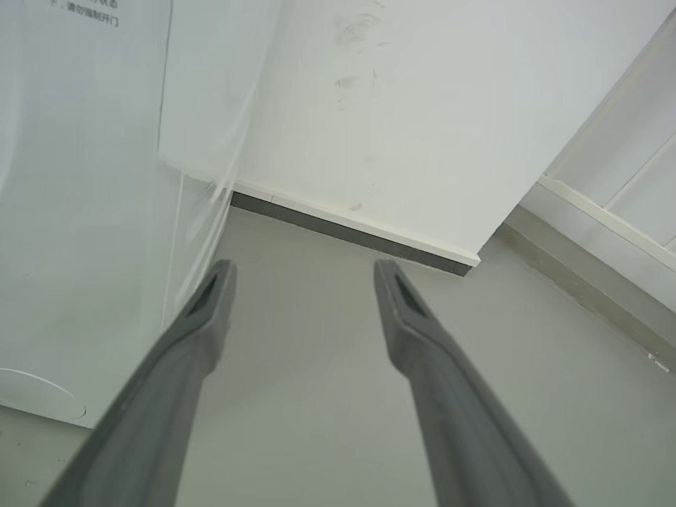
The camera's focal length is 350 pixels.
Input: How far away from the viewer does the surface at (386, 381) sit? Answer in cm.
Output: 66.0 centimetres.
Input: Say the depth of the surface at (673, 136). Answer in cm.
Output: 117.7 centimetres.
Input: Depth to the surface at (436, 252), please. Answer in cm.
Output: 96.3 centimetres.
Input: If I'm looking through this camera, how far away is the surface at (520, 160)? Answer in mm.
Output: 836 millimetres.
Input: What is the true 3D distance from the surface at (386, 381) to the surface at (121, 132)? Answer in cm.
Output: 61.2 centimetres.
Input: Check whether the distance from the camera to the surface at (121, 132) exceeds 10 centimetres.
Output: Yes.
